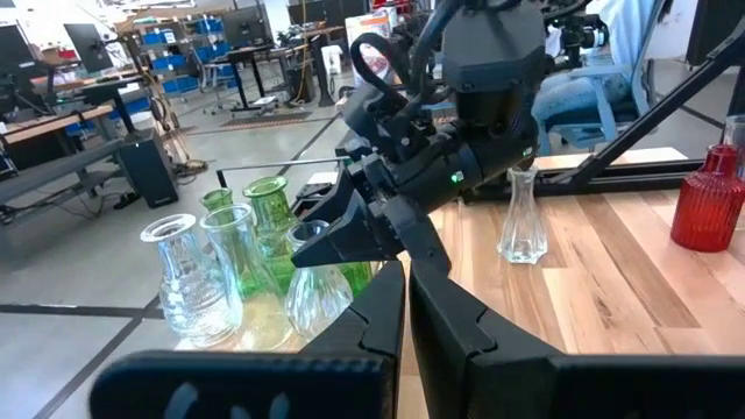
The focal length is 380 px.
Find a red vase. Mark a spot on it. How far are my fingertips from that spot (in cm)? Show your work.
Where the fingertips would meet: at (410, 279), depth ≈ 11.0 cm
Red vase: at (712, 191), depth ≈ 44.5 cm
Forward = object depth − fingertip depth = 44.5 − 11.0 = 33.5 cm
Right of the fingertips ≈ 39.3 cm
Down from the fingertips ≈ -4.5 cm
Straight-line distance = √(forward² + right² + down²) = √(33.5² + 39.3² + (-4.5)²) = 51.8 cm
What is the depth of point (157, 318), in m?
1.922
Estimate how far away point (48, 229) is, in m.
3.210
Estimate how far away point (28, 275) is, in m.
2.550
